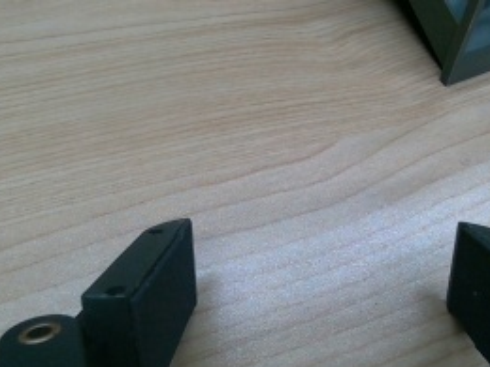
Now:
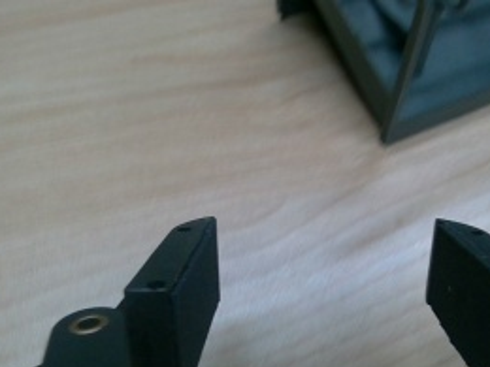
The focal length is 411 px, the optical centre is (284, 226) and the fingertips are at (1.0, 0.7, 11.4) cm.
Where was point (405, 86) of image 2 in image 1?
[474, 18]
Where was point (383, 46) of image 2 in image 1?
out of view
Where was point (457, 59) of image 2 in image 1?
out of view
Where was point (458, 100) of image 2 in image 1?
out of view
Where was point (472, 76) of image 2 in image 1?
out of view
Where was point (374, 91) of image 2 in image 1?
[436, 30]
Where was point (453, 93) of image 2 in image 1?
out of view
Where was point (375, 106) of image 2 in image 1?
[436, 47]
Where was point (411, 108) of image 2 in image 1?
[477, 44]
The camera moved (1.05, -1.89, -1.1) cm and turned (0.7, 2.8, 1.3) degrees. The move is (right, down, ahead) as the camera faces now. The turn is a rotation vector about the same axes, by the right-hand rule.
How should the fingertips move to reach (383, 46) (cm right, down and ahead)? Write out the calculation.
Same point in image 1: out of view, so can't triangulate
Estimated depth ~ 15.3 cm
Right of the camera = (x - centre x) * depth / focal length = (383 - 284) * 15.3 / 411 = 3.7 cm
Down from the camera = (y - centre y) * depth / focal length = (46 - 226) * 15.3 / 411 = -6.7 cm
From the fingertips = (right, down, depth) - fingertips = (3.7, -6.7, 15.3) - (1.0, 0.7, 11.4) = (2.7, -7.4, 3.9) cm
Between the fingers? no
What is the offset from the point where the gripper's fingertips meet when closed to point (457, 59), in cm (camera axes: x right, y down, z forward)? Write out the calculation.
Same point in image 1: out of view, so can't triangulate
Estimated depth ~ 16.1 cm
Right of the camera = (x - centre x) * depth / focal length = (457 - 284) * 16.1 / 411 = 6.8 cm
Down from the camera = (y - centre y) * depth / focal length = (59 - 226) * 16.1 / 411 = -6.5 cm
From the fingertips = (right, down, depth) - fingertips = (6.8, -6.5, 16.1) - (1.0, 0.7, 11.4) = (5.8, -7.2, 4.7) cm
Between the fingers? no
